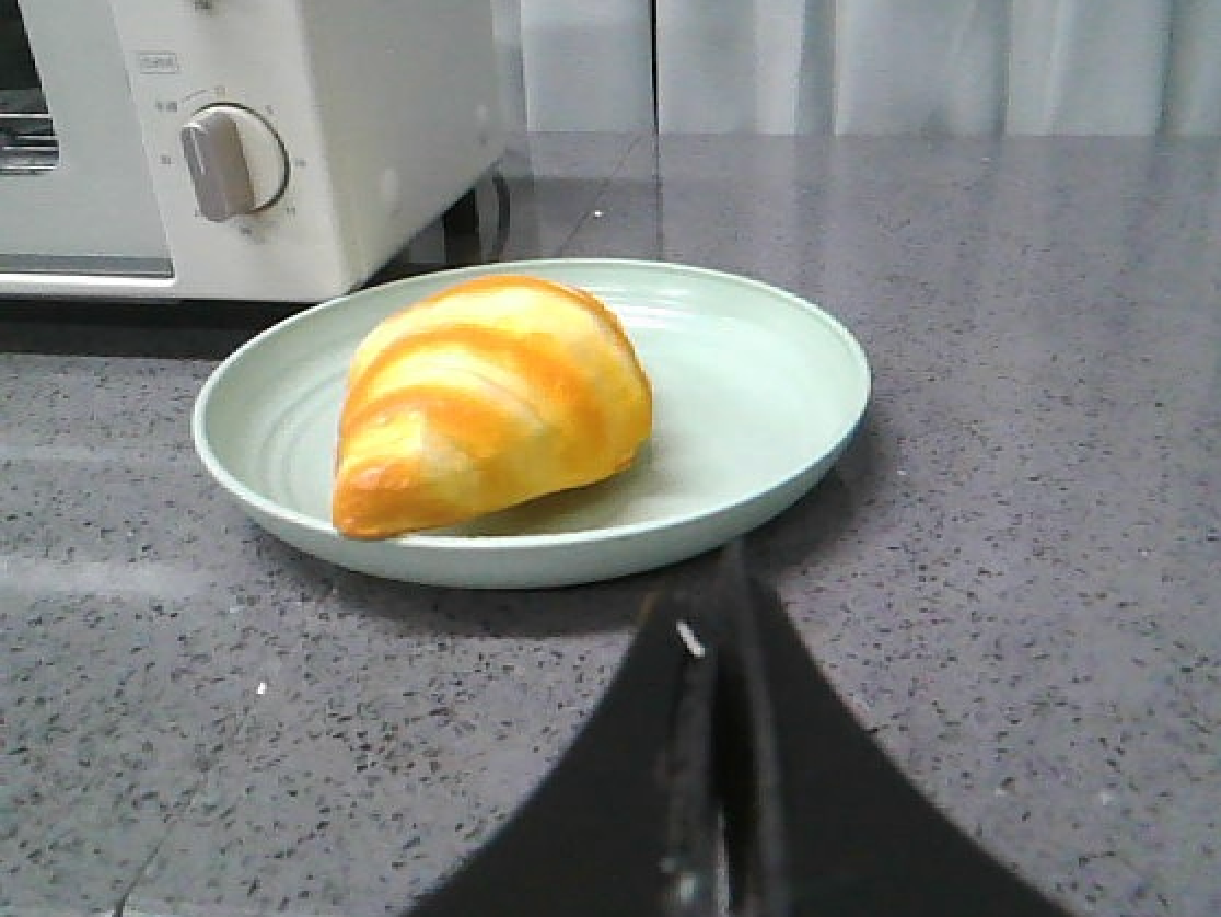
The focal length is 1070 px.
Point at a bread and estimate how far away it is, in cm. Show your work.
Pixel: (497, 392)
Endpoints: (340, 439), (633, 350)
Apparent size = sqrt((633 - 340)**2 + (439 - 350)**2) = 306 px
Physical size ~ 7.9 cm
Distance from the camera = focal length * physical size / apparent size = 1070 * 7.9 / 306 = 27.6 cm
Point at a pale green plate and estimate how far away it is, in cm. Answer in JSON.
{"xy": [760, 381], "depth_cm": 36.8}
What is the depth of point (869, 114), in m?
0.731
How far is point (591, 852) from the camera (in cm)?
6.8
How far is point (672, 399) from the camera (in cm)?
36.4
